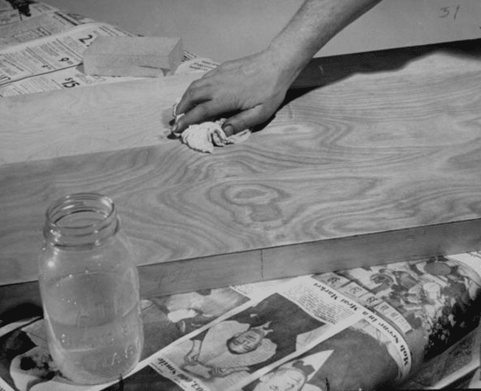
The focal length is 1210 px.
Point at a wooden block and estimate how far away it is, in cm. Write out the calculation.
Pixel: (133, 56)
Edge pixels: (83, 58), (182, 54)
Apparent span = sqrt((182 - 83)^2 + (58 - 54)^2) = 99 px
Physical span ≈ 13.1 cm
Distance from the camera = focal length * physical span / apparent span = 1210 * 13.1 / 99 = 160.1 cm
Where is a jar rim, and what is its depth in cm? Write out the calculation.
Pixel: (80, 223)
Edge pixels: (46, 223), (116, 214)
Apparent span = sqrt((116 - 46)^2 + (223 - 214)^2) = 71 px
Physical span ≈ 6.5 cm
Distance from the camera = focal length * physical span / apparent span = 1210 * 6.5 / 71 = 110.8 cm
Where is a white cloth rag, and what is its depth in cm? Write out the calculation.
Pixel: (208, 135)
Edge pixels: (174, 133), (246, 139)
Apparent span = sqrt((246 - 174)^2 + (139 - 133)^2) = 72 px
Physical span ≈ 8.1 cm
Distance from the camera = focal length * physical span / apparent span = 1210 * 8.1 / 72 = 136.1 cm
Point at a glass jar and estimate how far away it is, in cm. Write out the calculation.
Pixel: (89, 290)
Edge pixels: (77, 194), (99, 383)
Apparent span = sqrt((99 - 77)^2 + (383 - 194)^2) = 190 px
Physical span ≈ 17.7 cm
Distance from the camera = focal length * physical span / apparent span = 1210 * 17.7 / 190 = 112.7 cm
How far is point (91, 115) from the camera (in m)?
1.450
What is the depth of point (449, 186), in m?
1.281
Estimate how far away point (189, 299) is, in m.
1.211
